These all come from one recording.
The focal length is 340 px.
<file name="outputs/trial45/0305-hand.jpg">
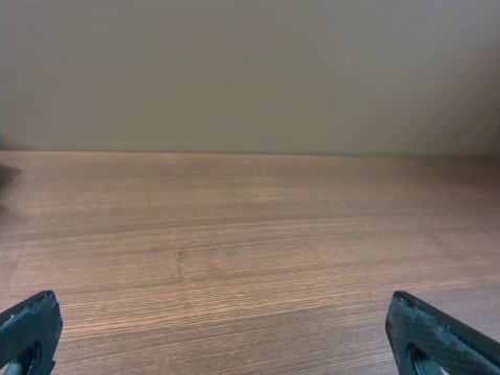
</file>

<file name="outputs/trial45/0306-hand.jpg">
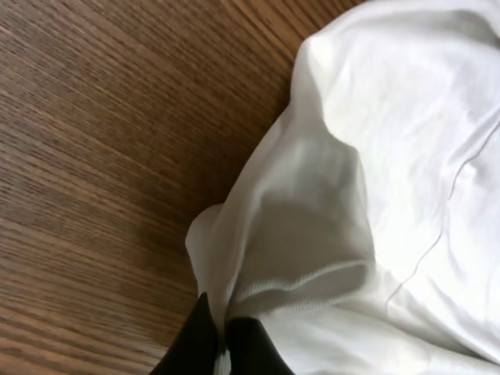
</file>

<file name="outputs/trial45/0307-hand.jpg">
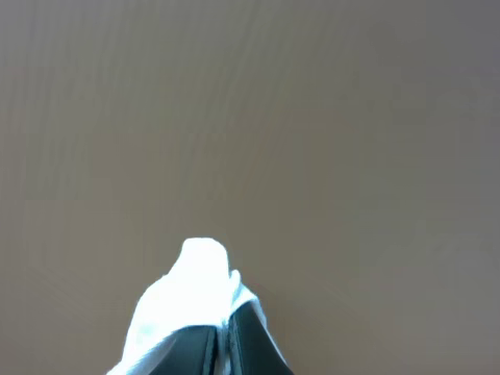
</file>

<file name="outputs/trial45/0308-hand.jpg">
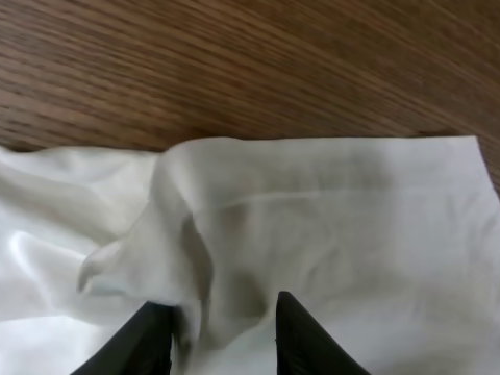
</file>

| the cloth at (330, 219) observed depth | 13.3 cm |
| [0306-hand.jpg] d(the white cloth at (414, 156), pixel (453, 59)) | 4.3 cm |
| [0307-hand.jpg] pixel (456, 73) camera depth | 19.9 cm |
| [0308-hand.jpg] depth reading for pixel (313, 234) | 13.0 cm |
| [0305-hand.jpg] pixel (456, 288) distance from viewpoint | 41.3 cm |
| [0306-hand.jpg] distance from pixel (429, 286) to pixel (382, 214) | 5.9 cm |
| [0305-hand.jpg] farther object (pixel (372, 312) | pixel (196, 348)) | Pixel (372, 312) |
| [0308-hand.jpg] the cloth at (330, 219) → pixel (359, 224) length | 1.4 cm |
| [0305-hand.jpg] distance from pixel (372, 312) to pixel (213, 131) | 40.4 cm |
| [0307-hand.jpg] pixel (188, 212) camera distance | 22.7 cm |
